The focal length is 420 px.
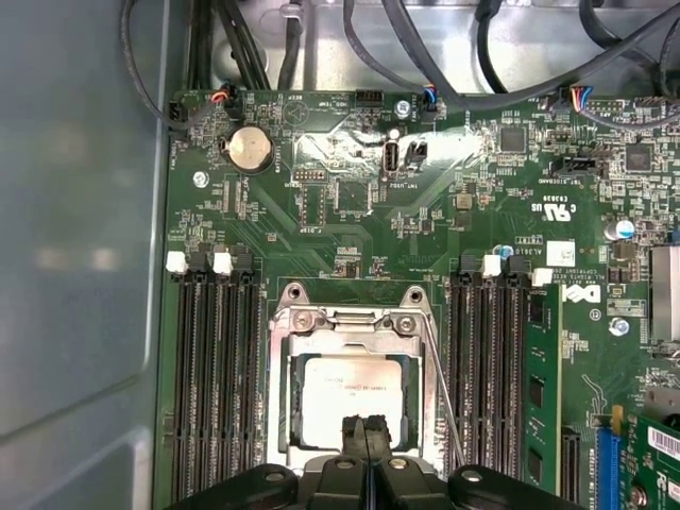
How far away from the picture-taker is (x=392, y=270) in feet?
0.639

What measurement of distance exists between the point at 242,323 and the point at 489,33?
0.617 ft

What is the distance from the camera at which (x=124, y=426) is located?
173 mm

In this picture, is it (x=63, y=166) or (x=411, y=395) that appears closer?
(x=63, y=166)

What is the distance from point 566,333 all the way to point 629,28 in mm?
158

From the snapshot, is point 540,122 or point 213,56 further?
point 213,56

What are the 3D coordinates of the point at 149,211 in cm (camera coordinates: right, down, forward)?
(-8.5, -2.1, 18.9)

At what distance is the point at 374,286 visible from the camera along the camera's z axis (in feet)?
0.638

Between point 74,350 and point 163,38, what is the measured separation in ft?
0.477

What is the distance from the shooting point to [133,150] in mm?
174

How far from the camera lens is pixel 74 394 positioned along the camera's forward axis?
0.140 meters

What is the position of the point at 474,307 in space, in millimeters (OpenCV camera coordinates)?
(61, 22, 189)

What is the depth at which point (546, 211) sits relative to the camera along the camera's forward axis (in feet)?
0.636

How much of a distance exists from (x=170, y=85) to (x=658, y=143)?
23.1cm

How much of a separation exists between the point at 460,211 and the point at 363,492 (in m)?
0.134

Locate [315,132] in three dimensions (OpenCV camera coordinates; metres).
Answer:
(-0.011, -0.060, 0.199)

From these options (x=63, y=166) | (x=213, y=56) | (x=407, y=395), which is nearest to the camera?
(x=63, y=166)

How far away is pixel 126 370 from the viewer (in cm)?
17.3

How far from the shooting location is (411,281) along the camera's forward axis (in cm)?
19.4

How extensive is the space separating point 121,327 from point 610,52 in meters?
0.235

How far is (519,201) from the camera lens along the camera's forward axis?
195 millimetres

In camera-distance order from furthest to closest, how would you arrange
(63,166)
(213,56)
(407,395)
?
(213,56) > (407,395) > (63,166)

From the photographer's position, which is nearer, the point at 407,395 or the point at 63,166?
the point at 63,166
